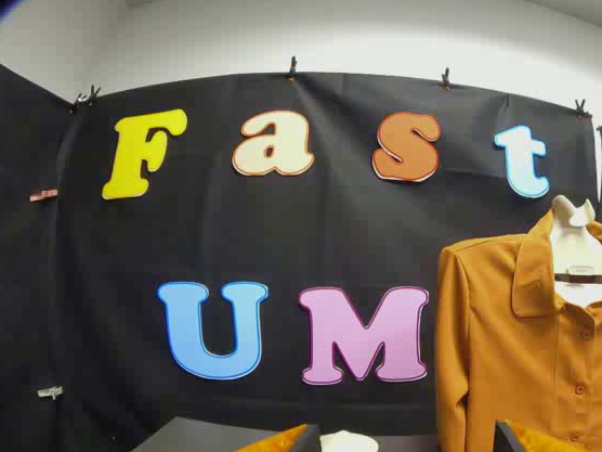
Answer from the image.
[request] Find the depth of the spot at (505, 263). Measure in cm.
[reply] 41.5 cm.
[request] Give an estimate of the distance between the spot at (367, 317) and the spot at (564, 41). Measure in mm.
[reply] 1670 mm.
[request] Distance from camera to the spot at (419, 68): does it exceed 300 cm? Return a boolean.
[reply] False
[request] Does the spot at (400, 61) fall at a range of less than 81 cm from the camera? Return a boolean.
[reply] False
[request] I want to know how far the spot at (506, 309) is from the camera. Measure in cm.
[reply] 39.1 cm.
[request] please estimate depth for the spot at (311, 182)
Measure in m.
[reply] 1.008 m.
